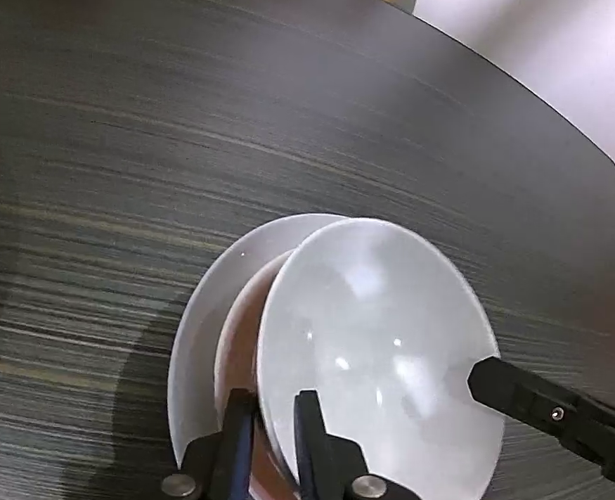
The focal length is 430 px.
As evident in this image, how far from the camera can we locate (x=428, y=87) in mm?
399

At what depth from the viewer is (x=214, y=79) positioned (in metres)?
0.27

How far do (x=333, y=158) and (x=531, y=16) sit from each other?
0.62m

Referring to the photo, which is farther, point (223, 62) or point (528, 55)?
point (528, 55)

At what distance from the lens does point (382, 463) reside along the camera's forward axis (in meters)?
0.15

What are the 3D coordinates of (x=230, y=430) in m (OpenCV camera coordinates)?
(-0.018, 0.043, 0.096)

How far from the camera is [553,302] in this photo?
0.35m

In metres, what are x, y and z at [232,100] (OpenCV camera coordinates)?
(-0.047, -0.099, 0.270)

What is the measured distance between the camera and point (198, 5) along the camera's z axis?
0.990 feet

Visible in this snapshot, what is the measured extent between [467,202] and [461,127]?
97mm

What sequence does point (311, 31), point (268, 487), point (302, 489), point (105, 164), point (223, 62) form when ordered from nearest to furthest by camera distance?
point (302, 489), point (268, 487), point (105, 164), point (223, 62), point (311, 31)

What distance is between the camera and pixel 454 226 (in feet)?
1.05

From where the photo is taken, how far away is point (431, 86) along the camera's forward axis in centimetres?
40.4

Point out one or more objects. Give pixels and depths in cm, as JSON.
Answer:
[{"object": "dark table", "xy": [208, 81], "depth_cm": 26.8}, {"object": "wider white bowl", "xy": [208, 313], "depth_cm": 14.4}]

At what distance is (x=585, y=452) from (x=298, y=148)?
234mm

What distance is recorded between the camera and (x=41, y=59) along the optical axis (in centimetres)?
21.6

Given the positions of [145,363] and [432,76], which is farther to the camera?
[432,76]

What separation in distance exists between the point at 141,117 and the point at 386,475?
22.4cm
